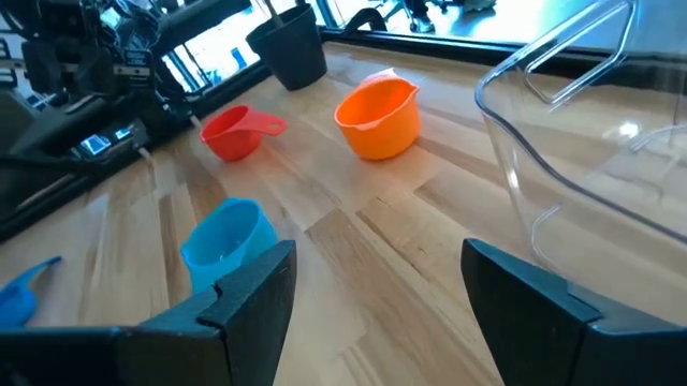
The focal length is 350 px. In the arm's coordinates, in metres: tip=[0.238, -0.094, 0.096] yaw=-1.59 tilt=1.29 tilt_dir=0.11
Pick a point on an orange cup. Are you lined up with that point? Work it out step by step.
Orange cup: pixel (394, 127)
Spot straight below the gripper: below the picture
Offset right in the picture ≈ 0.002 m
Offset up in the picture ≈ 0.206 m
Picture right, in the arm's axes = (cos(yaw), sin(yaw)) = (cos(-1.59), sin(-1.59)) = (-0.019, -1.000)
Picture up, in the arm's axes = (-sin(yaw), cos(yaw)) = (1.000, -0.019)
Move = offset right × picture right + offset up × picture up = 0.002 × (-0.019, -1.000) + 0.206 × (1.000, -0.019) = (0.206, -0.006) m
Target = tip + move = (0.238, -0.094) + (0.206, -0.006) = (0.444, -0.100) m
Length of the move = √(0.206² + (-0.006)²) = 0.206 m
Lined up (within 0.02 m)? 0.206 ≥ 0.02, so no
